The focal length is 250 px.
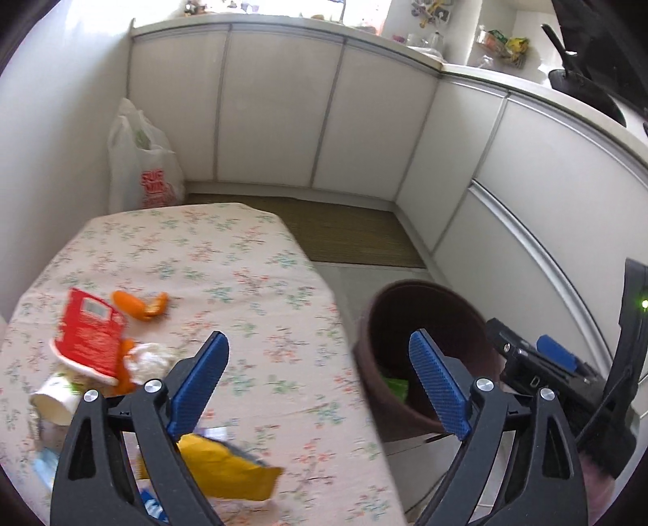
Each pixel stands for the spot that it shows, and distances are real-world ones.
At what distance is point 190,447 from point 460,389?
0.199 metres

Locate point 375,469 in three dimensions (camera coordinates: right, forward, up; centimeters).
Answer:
(6.4, 20.8, -22.6)

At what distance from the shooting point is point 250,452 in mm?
202

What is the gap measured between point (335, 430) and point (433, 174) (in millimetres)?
899

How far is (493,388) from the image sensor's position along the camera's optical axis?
0.063 meters

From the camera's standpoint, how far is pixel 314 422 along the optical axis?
243mm

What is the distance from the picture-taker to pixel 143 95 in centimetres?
58.7

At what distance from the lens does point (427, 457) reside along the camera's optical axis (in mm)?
420

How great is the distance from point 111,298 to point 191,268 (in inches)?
5.84

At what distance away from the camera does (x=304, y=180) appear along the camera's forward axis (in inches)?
39.33

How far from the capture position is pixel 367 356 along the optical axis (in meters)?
0.287

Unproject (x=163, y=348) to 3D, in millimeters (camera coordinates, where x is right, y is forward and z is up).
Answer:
(-187, 247, -97)

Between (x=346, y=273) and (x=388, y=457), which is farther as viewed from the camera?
(x=346, y=273)

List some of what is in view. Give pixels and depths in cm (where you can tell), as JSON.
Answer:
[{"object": "paper cup", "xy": [57, 401]}, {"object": "red packet", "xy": [89, 336]}, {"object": "floral tablecloth", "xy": [259, 283], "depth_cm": 37.3}, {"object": "yellow wrapper", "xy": [227, 469], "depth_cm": 14.5}]

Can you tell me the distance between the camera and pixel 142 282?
12.60 inches

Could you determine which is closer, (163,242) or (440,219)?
(163,242)

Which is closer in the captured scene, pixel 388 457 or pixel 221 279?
pixel 221 279

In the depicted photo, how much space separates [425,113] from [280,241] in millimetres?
853
